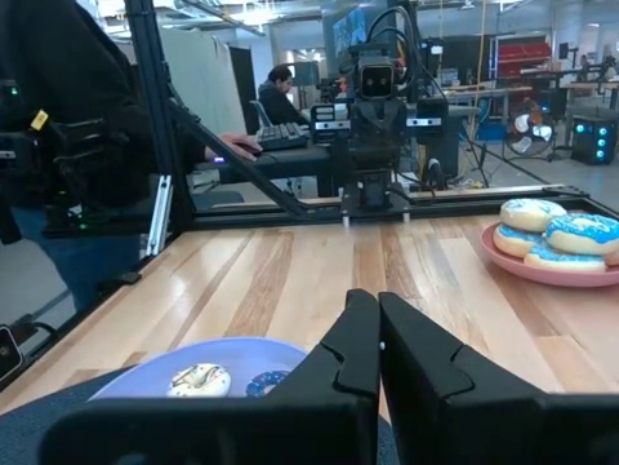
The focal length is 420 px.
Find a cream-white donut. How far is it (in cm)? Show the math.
Pixel: (529, 213)
Edge pixels: (501, 215), (562, 215)
Apparent span = 562 - 501 = 61 px
True span ≈ 7.3 cm
Depth = focal length * true span / apparent span = 420 * 7.3 / 61 = 50.3 cm
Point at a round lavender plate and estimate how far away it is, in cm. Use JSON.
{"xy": [250, 355], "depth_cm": 37.4}
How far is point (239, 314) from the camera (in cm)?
48.2
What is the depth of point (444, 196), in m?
0.79
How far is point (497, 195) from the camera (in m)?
0.77
